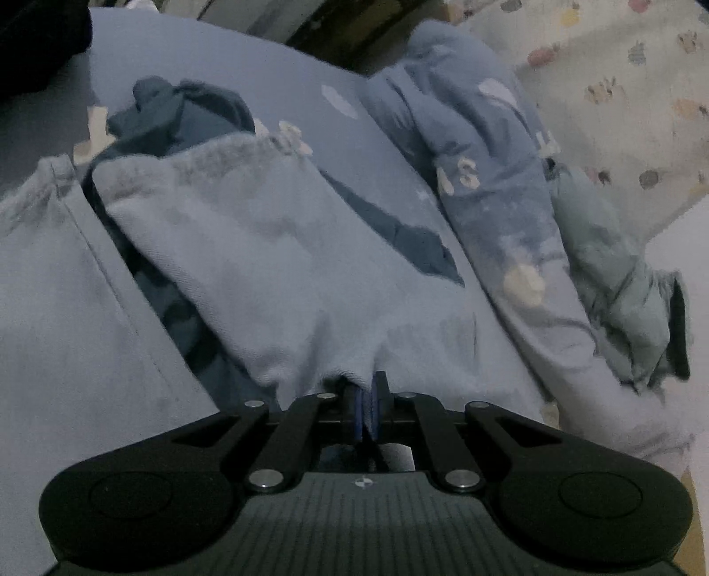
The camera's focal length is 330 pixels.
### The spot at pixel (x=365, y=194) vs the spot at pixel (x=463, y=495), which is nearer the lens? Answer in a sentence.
The spot at pixel (x=463, y=495) is closest.

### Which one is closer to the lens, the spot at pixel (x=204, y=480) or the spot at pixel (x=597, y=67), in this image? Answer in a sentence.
The spot at pixel (x=204, y=480) is nearer.

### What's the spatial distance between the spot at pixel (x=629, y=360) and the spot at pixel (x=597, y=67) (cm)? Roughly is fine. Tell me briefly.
Estimated: 93 cm.

